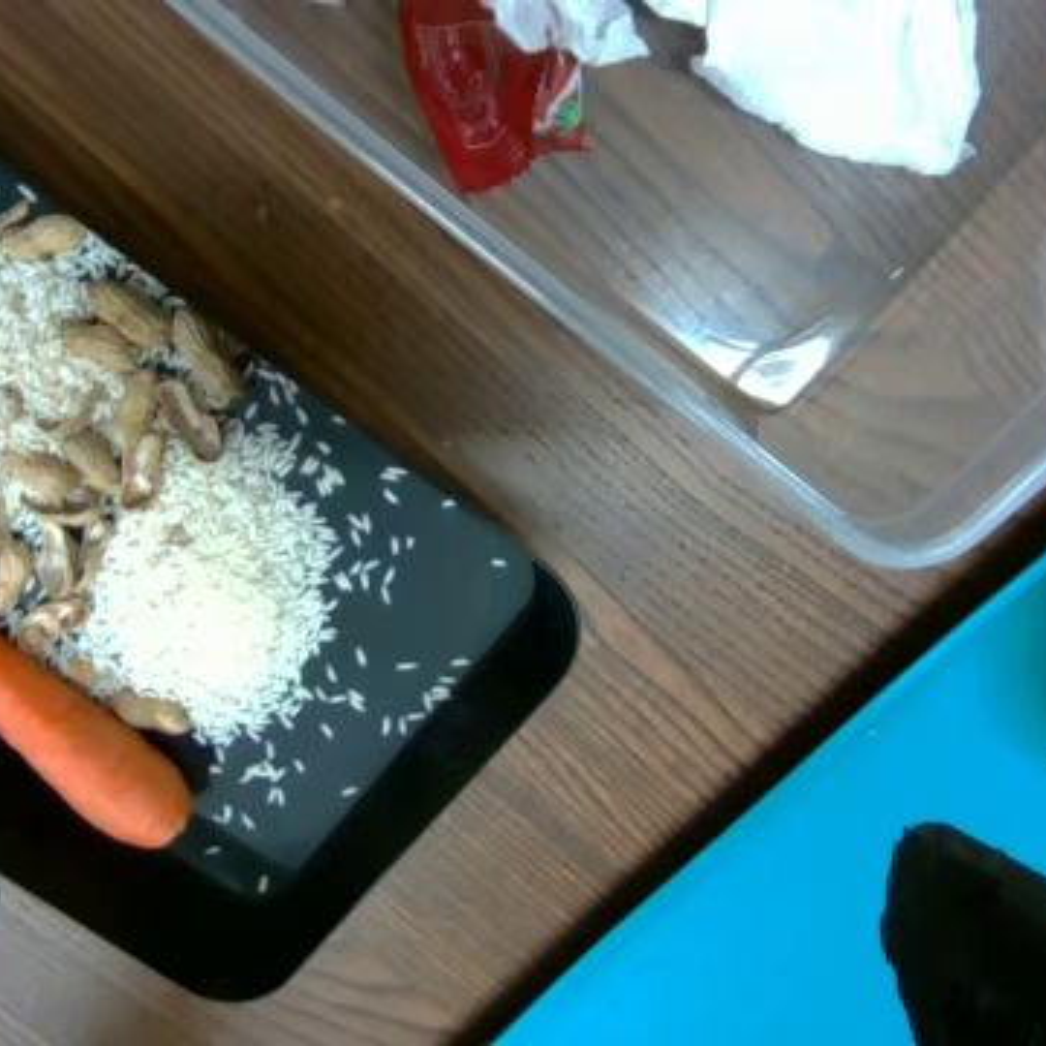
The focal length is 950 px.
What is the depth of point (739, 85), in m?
0.24
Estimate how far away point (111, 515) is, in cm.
29.9
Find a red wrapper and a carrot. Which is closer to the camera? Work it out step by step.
Red wrapper: at (501, 91), depth ≈ 22.7 cm
Carrot: at (120, 783), depth ≈ 30.4 cm
Depths: 22.7 < 30.4
Closer to the camera: red wrapper
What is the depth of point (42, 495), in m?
0.29
